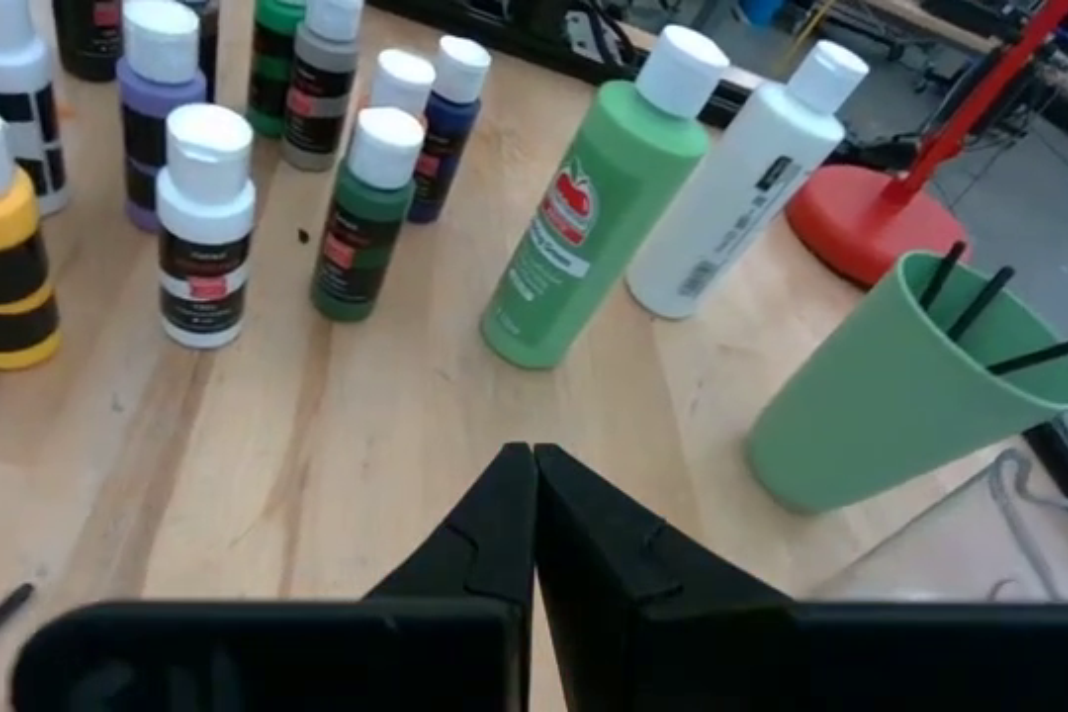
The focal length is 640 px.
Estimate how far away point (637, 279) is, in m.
0.399
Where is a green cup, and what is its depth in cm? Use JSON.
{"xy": [890, 404], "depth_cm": 26.8}
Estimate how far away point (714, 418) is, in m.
0.357
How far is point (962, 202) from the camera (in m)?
3.220
